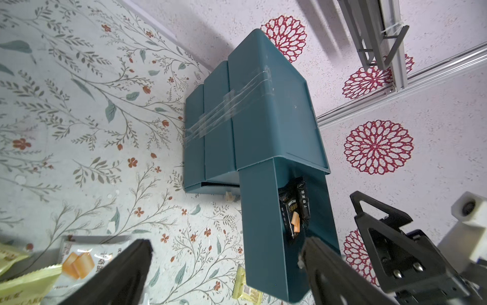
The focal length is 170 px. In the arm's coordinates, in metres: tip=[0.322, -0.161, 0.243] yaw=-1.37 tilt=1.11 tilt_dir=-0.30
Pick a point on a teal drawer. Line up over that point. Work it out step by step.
Teal drawer: at (253, 119)
Going straight down, the gripper lands at: (119, 240)
Offset right in the picture: about 0.085 m
Offset up in the picture: about 0.142 m
Picture right, in the arm's axes = (cos(yaw), sin(yaw)) = (cos(-1.37), sin(-1.37)) = (0.199, -0.980)
Picture up, in the arm's axes = (-sin(yaw), cos(yaw)) = (0.980, 0.199)
Move = offset right * picture right + offset up * picture up = 0.085 * (0.199, -0.980) + 0.142 * (0.980, 0.199) = (0.156, -0.055) m
Target = tip + move = (0.322, -0.161) + (0.156, -0.055) = (0.478, -0.216) m
Length of the move = sqrt(0.156^2 + (-0.055)^2) = 0.165 m
Lined up to begin with (within 0.02 m)? 0.165 >= 0.02, so no
